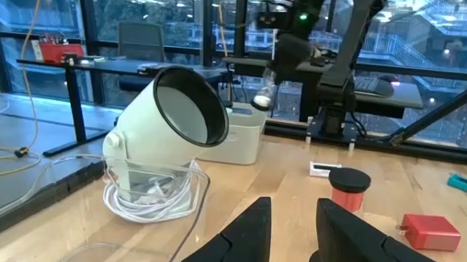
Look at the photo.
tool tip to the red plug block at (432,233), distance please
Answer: 13.4 inches
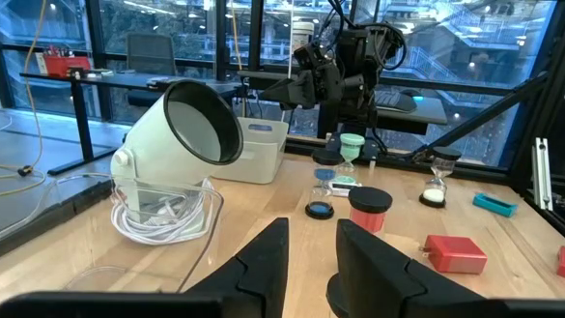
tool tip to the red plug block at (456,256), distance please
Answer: 13.3 inches
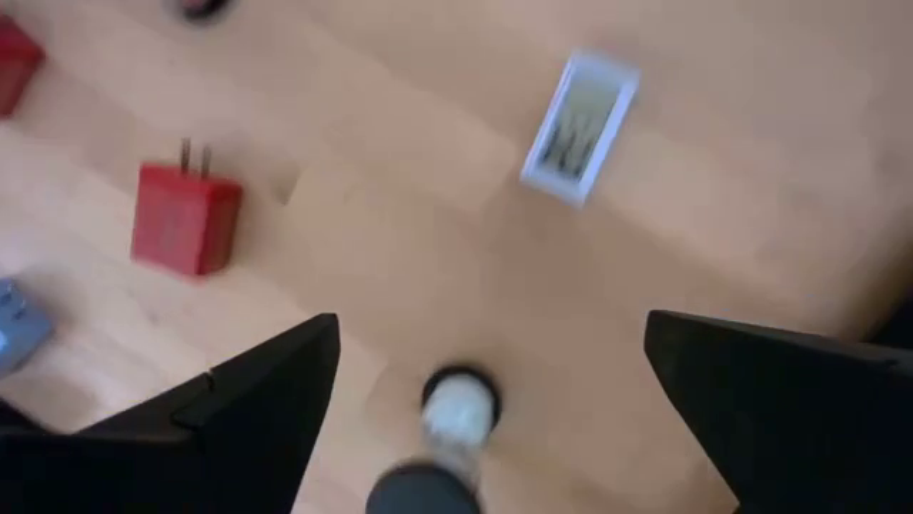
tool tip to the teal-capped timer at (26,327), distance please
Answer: 13.3 inches
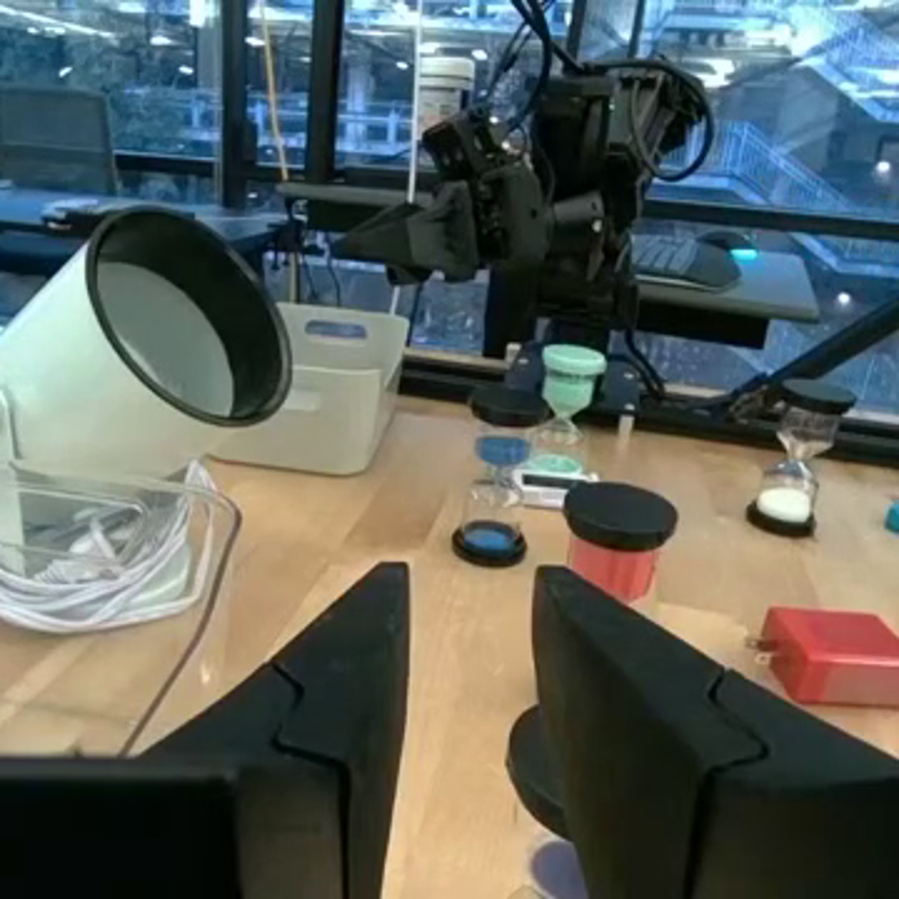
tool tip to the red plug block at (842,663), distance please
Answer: 13.3 inches
